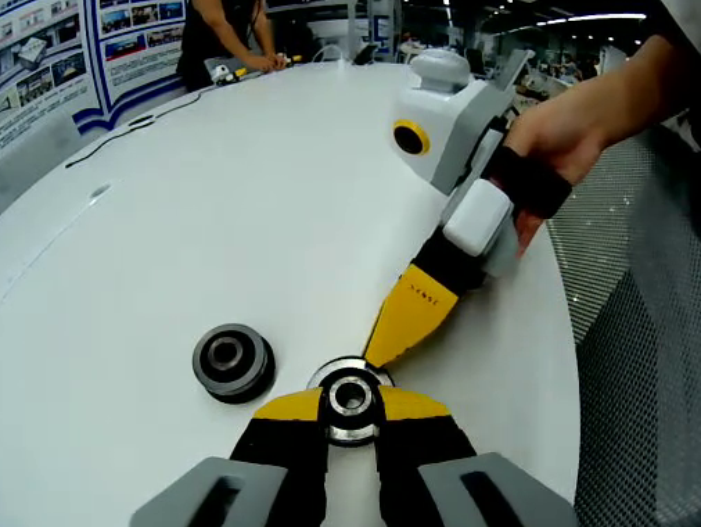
Give me the direct distance from the spot at (462, 354) to the spot at (473, 219).
[A] 4.8cm [B] 8.1cm
B
I'm trying to figure out if the spot at (482, 193) or the spot at (437, 99) is closer to the camera. Which?
[A] the spot at (482, 193) [B] the spot at (437, 99)
A
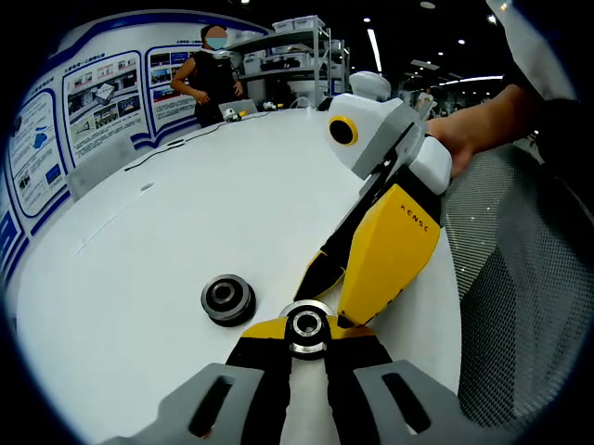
Give me the direct distance from the spot at (178, 203) to the spot at (160, 357).
[A] 50.3cm [B] 25.6cm
B
I'm trying to figure out if the spot at (250, 238) or the spot at (160, 357) is closer to the camera. Which?
[A] the spot at (250, 238) [B] the spot at (160, 357)
B
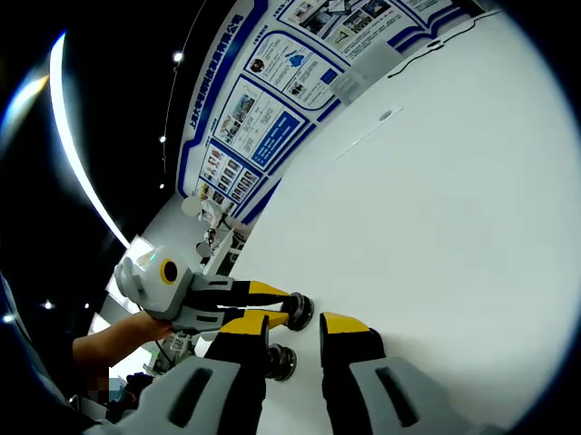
Give me the direct distance from the spot at (347, 116) to the spot at (376, 244).
[A] 69.6cm [B] 134.0cm
A
I'm trying to figure out if the spot at (376, 244) or the spot at (202, 157) is closer to the camera. Which?
[A] the spot at (202, 157) [B] the spot at (376, 244)
B
